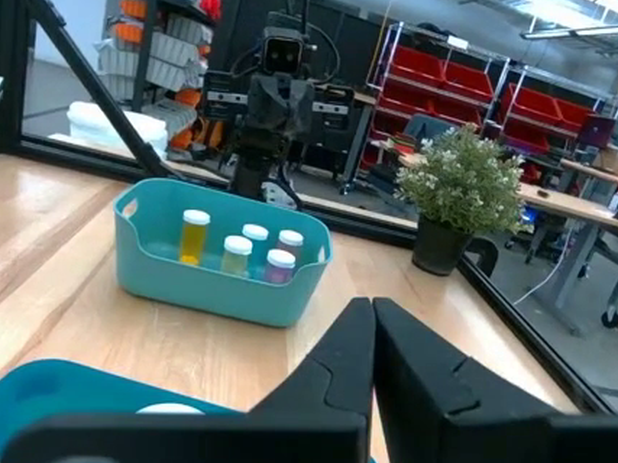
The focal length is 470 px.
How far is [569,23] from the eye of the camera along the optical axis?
4.495 meters

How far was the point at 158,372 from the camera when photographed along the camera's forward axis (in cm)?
34.8

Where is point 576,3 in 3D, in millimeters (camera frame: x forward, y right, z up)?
(4428, 2590, 2205)

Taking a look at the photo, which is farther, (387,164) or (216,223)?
(387,164)

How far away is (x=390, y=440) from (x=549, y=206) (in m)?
2.781

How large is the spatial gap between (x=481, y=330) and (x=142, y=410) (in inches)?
17.66

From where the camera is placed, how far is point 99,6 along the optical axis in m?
4.191

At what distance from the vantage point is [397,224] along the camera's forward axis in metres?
0.829

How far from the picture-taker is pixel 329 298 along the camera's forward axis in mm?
536

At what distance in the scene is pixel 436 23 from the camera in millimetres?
4592

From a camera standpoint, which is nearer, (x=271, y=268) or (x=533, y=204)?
(x=271, y=268)

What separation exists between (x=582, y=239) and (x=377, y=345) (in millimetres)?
3509

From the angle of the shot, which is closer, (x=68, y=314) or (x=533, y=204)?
(x=68, y=314)

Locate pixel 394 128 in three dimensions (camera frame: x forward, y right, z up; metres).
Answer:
(4.426, 0.812, 0.980)

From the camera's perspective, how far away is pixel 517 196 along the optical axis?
632mm

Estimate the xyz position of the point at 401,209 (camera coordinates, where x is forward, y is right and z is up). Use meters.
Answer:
(3.374, 0.672, 0.161)

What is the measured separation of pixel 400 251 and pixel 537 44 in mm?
4828

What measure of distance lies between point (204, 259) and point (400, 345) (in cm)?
47.1

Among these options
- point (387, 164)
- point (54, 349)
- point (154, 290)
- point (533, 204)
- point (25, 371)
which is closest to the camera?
point (25, 371)

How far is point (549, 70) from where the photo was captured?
470.1 cm

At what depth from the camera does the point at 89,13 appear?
4.202 metres

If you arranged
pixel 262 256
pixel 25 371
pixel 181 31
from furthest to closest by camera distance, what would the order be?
pixel 181 31 > pixel 262 256 > pixel 25 371

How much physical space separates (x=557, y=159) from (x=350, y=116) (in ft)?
14.570
